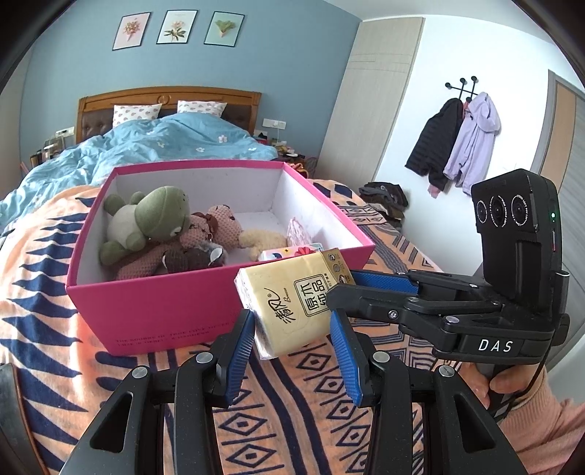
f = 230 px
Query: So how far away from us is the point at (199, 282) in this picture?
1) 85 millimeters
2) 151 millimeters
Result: 2) 151 millimeters
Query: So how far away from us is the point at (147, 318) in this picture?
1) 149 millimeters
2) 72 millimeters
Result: 1) 149 millimeters
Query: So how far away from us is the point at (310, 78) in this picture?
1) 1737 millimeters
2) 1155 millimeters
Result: 1) 1737 millimeters
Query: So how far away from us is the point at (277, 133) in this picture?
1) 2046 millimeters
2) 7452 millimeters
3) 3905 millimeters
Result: 1) 2046 millimeters
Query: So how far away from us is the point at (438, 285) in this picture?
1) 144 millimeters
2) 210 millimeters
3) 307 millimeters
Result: 1) 144 millimeters
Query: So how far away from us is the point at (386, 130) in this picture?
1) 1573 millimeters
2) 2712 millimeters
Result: 1) 1573 millimeters
